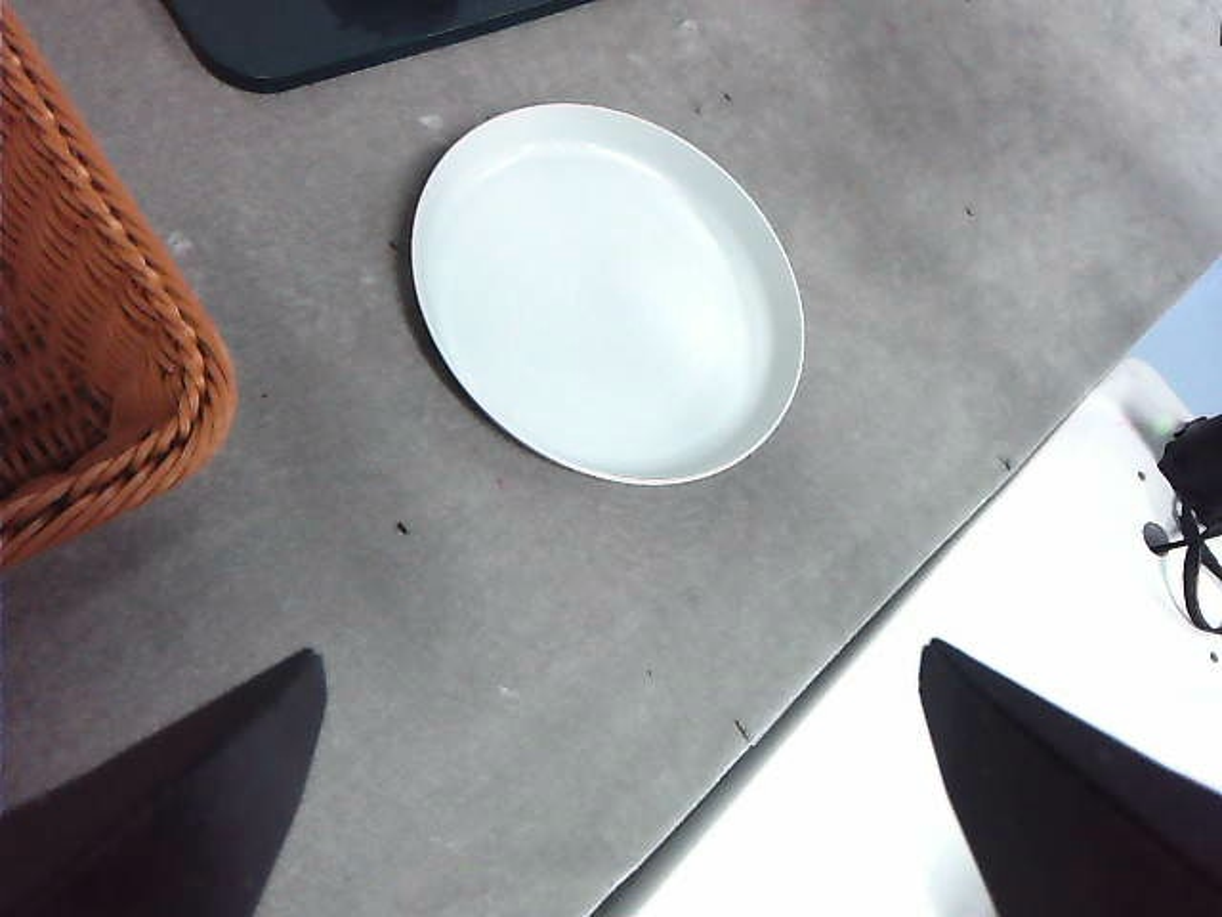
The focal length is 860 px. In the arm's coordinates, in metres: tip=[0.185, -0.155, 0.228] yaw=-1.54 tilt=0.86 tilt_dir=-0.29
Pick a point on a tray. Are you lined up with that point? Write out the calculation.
Tray: at (289, 39)
Going straight down, the gripper lands at: (424, 792)
Gap right in the picture: about -0.090 m
Gap up in the picture: about 0.297 m
Picture right, in the arm's axes = (cos(yaw), sin(yaw)) = (cos(-1.54), sin(-1.54)) = (0.031, -1.000)
Picture up, in the arm's axes = (-sin(yaw), cos(yaw)) = (1.000, 0.031)
Move = gap right * picture right + gap up * picture up = -0.090 * (0.031, -1.000) + 0.297 * (1.000, 0.031) = (0.294, 0.099) m
New position = tip + move = (0.185, -0.155) + (0.294, 0.099) = (0.479, -0.056) m
Length of the move = sqrt(0.294^2 + 0.099^2) = 0.310 m
Lined up (within 0.02 m)? 0.310 >= 0.02, so no
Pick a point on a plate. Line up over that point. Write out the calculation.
Plate: at (606, 287)
Going straight down, the gripper lands at: (424, 792)
Gap right in the picture: about 0.059 m
Gap up in the picture: about 0.217 m
Picture right, in the arm's axes = (cos(yaw), sin(yaw)) = (cos(-1.54), sin(-1.54)) = (0.031, -1.000)
Picture up, in the arm's axes = (-sin(yaw), cos(yaw)) = (1.000, 0.031)
Move = gap right * picture right + gap up * picture up = 0.059 * (0.031, -1.000) + 0.217 * (1.000, 0.031) = (0.219, -0.052) m
New position = tip + move = (0.185, -0.155) + (0.219, -0.052) = (0.404, -0.207) m
Length of the move = sqrt(0.219^2 + (-0.052)^2) = 0.225 m
Lined up before the move (within 0.02 m)? 0.225 >= 0.02, so no
